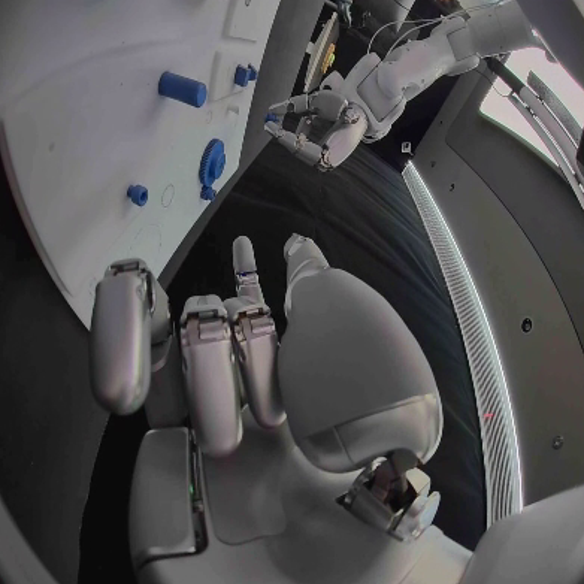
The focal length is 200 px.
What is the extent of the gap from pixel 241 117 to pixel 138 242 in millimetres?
272

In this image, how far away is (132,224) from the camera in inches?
6.20

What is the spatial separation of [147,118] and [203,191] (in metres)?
0.183

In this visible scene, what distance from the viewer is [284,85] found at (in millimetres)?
525

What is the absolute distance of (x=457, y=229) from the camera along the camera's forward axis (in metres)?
1.752

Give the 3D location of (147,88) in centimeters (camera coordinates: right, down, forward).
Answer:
(-10.9, -11.7, 9.5)

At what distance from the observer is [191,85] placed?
0.109 metres

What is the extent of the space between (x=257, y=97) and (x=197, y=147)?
10.04 inches

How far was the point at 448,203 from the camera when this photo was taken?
76.63 inches

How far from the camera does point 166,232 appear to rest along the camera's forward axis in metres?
0.236

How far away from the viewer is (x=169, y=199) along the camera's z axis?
0.700 feet

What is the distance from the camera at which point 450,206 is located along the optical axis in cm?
191.9

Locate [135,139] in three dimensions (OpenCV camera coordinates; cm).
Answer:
(-12.3, -9.2, 11.0)

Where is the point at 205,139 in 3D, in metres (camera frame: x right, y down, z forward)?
(-0.123, -0.169, 0.235)

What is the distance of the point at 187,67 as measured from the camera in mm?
128

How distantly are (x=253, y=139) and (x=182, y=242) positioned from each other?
30.8 cm

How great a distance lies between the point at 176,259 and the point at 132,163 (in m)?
0.233
